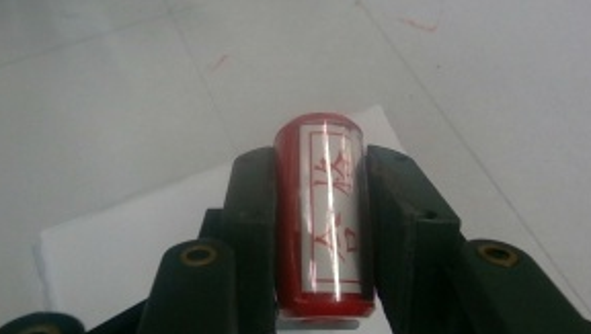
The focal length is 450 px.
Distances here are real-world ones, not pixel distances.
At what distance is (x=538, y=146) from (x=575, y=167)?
0.02 m

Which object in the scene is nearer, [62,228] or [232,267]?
[232,267]

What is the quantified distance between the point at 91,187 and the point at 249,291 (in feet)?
0.41

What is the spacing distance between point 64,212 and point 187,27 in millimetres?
105

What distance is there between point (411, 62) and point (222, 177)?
106mm

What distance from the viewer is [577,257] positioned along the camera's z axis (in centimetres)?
17.4

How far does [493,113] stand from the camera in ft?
0.67

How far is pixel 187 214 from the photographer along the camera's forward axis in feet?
0.56

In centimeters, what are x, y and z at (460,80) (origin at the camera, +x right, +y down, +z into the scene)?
(7.7, -4.0, 21.1)

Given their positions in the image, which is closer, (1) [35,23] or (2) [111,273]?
(2) [111,273]

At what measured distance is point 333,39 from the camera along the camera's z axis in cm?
21.8

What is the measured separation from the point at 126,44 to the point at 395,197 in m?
0.17

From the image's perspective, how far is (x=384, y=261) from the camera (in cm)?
8.6

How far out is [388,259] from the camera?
0.08m

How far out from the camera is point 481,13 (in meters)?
0.23

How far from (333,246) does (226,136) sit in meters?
0.11

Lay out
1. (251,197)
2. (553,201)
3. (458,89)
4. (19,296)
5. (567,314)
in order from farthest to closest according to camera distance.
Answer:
(458,89) → (553,201) → (19,296) → (251,197) → (567,314)

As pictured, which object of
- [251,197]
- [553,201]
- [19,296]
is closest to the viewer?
[251,197]

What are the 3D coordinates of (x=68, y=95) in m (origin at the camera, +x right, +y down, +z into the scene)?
(-0.102, -0.032, 0.196)

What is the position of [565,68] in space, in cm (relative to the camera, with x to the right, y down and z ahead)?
(13.0, -4.8, 21.7)

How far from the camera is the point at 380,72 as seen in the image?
21.0 centimetres

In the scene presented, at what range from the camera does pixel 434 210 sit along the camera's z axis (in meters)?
0.08
